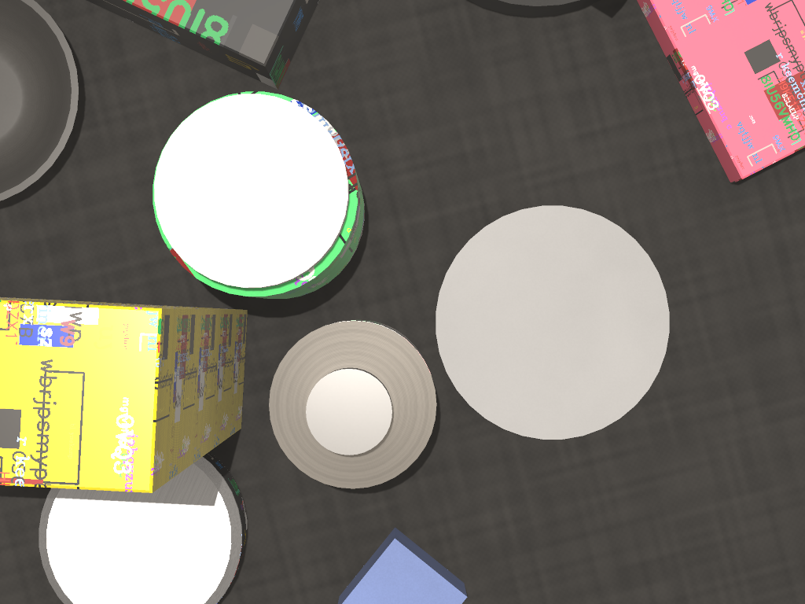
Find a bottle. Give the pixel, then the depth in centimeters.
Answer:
(353,403), 62.6 centimeters

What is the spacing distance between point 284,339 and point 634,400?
15.4 centimetres

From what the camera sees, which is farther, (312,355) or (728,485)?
(728,485)

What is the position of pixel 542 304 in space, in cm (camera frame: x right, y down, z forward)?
(6.0, 0.1, 78.1)

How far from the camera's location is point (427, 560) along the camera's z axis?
75.9 centimetres

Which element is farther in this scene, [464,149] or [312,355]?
[464,149]

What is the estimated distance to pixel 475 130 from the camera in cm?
78.5

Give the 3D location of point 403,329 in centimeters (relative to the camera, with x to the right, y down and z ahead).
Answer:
(0.1, 1.2, 78.5)

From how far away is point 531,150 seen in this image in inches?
30.91

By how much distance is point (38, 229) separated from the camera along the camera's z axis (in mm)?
785

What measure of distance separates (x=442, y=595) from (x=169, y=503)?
0.120 m

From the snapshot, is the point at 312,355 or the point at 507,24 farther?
the point at 507,24

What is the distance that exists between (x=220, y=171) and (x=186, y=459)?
11.2 cm

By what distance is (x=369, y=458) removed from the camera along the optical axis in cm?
65.4

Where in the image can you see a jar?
[259,197]

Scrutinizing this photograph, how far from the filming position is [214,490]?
749 millimetres

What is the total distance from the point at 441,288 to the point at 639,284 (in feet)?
0.282

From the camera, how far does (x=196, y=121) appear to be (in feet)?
2.093

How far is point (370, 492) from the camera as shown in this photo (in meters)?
0.784
